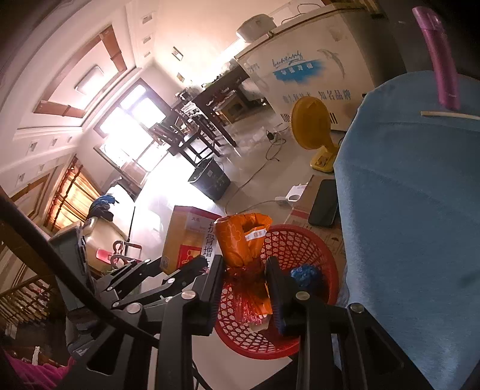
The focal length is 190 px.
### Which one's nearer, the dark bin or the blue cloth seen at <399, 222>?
the blue cloth

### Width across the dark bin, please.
around 0.329 m

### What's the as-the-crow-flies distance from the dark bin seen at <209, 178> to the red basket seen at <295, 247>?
around 1.261 m

